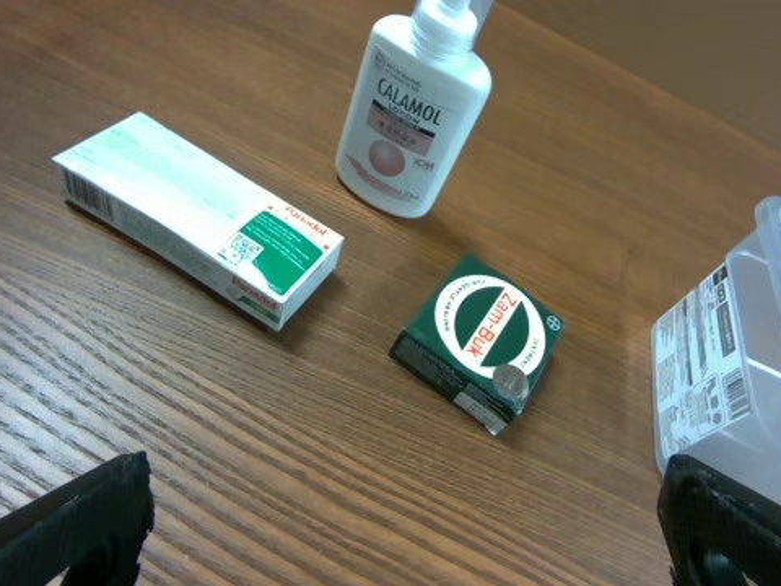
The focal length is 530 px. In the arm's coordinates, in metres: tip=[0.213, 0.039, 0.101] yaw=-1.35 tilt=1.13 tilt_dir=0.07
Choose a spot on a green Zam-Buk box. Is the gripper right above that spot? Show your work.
Green Zam-Buk box: at (475, 344)
Spot straight below the gripper: (300, 582)
Gap right in the picture ≈ 0.062 m
Gap up in the picture ≈ 0.097 m
Picture right, in the arm's axes = (cos(yaw), sin(yaw)) = (cos(-1.35), sin(-1.35)) = (0.219, -0.976)
Picture up, in the arm's axes = (-sin(yaw), cos(yaw)) = (0.976, 0.219)
Move = gap right · picture right + gap up · picture up = 0.062 · (0.219, -0.976) + 0.097 · (0.976, 0.219) = (0.108, -0.039) m
Goal = tip + move = (0.213, 0.039) + (0.108, -0.039) = (0.321, 0.000) m
Distance to move = √(0.108² + (-0.039)²) = 0.115 m
Lined up (within 0.02 m)? 0.115 ≥ 0.02, so no
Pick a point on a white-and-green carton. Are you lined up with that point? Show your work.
White-and-green carton: at (142, 178)
Spot straight below the gripper: (300, 582)
Gap right in the picture ≈ -0.095 m
Gap up in the picture ≈ 0.149 m
Picture right, in the arm's axes = (cos(yaw), sin(yaw)) = (cos(-1.35), sin(-1.35)) = (0.219, -0.976)
Picture up, in the arm's axes = (-sin(yaw), cos(yaw)) = (0.976, 0.219)
Move = gap right · picture right + gap up · picture up = -0.095 · (0.219, -0.976) + 0.149 · (0.976, 0.219) = (0.125, 0.125) m
Goal = tip + move = (0.213, 0.039) + (0.125, 0.125) = (0.338, 0.164) m
Distance to move = √(0.125² + 0.125²) = 0.177 m
Lined up (within 0.02 m)? 0.177 ≥ 0.02, so no
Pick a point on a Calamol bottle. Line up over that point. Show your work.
Calamol bottle: at (425, 78)
Spot straight below the gripper: (300, 582)
Gap right in the picture ≈ 0.015 m
Gap up in the picture ≈ 0.191 m
Picture right, in the arm's axes = (cos(yaw), sin(yaw)) = (cos(-1.35), sin(-1.35)) = (0.219, -0.976)
Picture up, in the arm's axes = (-sin(yaw), cos(yaw)) = (0.976, 0.219)
Move = gap right · picture right + gap up · picture up = 0.015 · (0.219, -0.976) + 0.191 · (0.976, 0.219) = (0.190, 0.027) m
Goal = tip + move = (0.213, 0.039) + (0.190, 0.027) = (0.403, 0.066) m
Distance to move = √(0.190² + 0.027²) = 0.192 m
Lined up already (within 0.02 m)? 0.192 ≥ 0.02, so no
